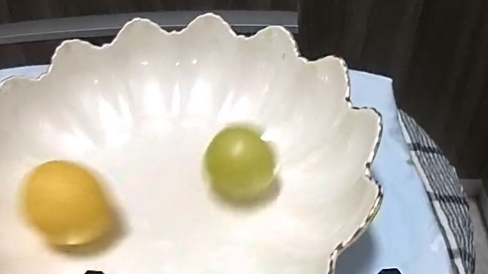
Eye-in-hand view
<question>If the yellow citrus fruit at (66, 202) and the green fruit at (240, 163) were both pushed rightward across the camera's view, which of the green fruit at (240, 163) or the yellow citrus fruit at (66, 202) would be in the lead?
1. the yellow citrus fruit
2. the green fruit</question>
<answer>2</answer>
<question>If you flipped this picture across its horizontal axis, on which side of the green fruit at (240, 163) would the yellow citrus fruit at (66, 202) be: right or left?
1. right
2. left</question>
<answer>2</answer>
